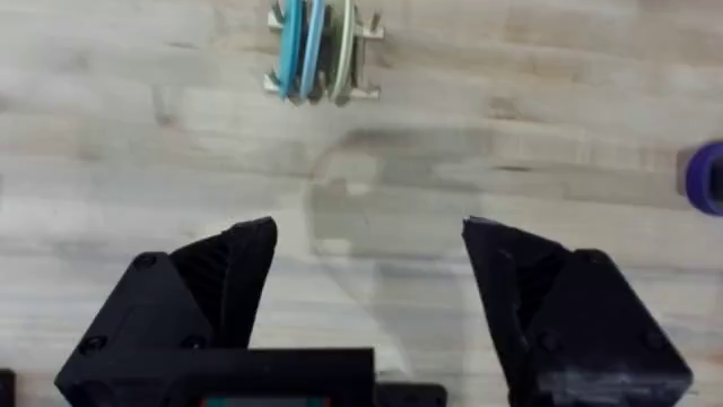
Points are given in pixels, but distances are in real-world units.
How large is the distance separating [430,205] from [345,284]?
0.139 m

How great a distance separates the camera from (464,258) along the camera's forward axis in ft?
1.655

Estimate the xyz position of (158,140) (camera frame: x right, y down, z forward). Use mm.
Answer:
(-231, -63, 460)

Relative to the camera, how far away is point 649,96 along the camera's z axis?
1.681ft

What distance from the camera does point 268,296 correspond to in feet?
1.592

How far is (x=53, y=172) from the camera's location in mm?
451

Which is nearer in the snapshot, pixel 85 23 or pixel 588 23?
pixel 85 23

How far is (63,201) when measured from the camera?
45.5cm

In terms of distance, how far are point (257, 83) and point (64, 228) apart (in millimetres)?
267

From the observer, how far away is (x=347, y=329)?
1.630 feet

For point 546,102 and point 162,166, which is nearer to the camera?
point 162,166

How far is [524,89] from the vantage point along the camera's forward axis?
0.496 m

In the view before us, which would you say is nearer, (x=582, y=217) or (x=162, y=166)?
(x=162, y=166)

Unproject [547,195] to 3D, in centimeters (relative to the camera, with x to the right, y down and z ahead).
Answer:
(22.3, -0.3, 50.8)

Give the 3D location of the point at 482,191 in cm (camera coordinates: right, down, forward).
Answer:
(14.1, -0.7, 50.0)

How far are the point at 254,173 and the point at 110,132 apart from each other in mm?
161

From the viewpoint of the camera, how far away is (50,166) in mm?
450

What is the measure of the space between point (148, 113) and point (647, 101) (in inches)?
23.38

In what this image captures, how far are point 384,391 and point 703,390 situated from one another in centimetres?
43.1

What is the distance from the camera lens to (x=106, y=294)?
467 mm

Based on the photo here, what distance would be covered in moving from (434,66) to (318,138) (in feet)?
0.525
